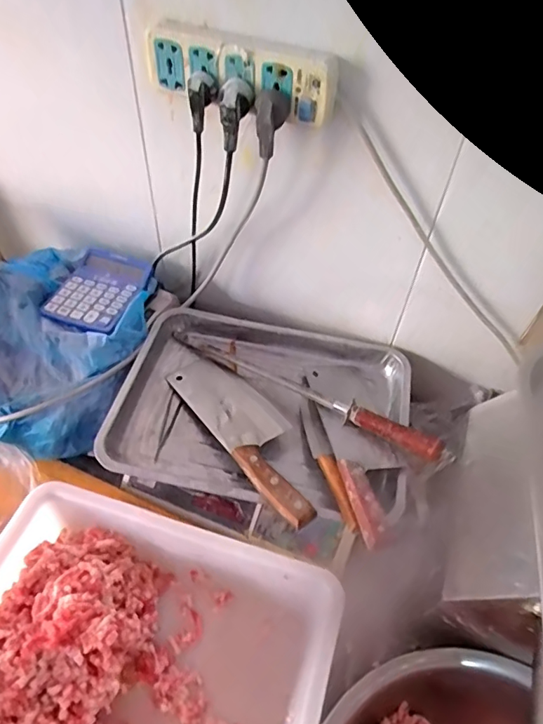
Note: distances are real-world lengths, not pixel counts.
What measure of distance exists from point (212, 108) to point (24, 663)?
60.7 centimetres

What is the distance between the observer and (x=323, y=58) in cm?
50.0

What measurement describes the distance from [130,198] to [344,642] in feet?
3.584

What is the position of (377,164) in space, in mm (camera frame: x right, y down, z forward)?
(121, -227, 579)

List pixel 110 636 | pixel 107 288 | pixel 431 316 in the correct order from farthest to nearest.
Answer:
pixel 107 288, pixel 431 316, pixel 110 636

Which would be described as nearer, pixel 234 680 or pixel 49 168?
pixel 234 680

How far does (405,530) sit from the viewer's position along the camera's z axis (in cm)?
68.2

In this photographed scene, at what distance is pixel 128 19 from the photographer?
595mm

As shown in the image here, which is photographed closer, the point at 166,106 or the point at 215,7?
the point at 215,7

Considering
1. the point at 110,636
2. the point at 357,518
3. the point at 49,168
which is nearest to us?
the point at 110,636

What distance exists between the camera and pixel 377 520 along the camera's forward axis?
54.5 cm

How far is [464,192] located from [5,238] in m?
0.933

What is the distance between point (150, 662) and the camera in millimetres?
564

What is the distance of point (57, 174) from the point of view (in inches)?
43.31

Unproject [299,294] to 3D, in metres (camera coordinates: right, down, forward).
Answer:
(0.044, -0.105, 0.784)

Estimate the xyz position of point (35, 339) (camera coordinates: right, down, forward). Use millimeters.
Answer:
(-348, -34, 743)

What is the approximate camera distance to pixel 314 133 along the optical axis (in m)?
0.580

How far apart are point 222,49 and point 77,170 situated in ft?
2.369

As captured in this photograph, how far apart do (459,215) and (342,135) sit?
0.548 feet

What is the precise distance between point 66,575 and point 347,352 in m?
0.483

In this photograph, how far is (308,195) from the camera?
0.654m

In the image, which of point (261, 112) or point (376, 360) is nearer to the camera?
point (261, 112)

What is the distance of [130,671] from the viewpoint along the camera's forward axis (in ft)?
1.852
